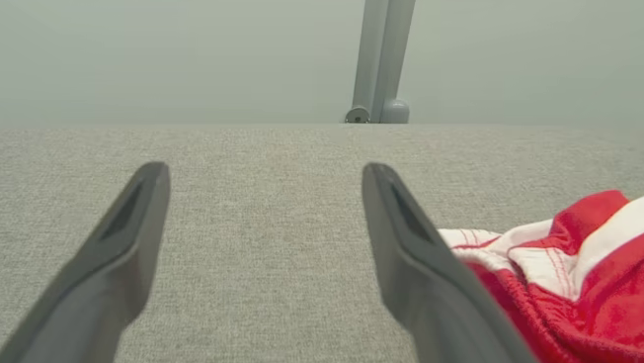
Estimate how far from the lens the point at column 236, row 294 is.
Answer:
23.2 cm
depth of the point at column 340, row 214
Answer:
29.1 cm
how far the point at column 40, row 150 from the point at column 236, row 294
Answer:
20.5 cm
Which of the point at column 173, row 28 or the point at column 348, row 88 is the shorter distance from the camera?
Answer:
the point at column 173, row 28
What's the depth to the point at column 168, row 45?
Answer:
62.1 cm
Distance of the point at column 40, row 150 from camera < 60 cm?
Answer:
yes
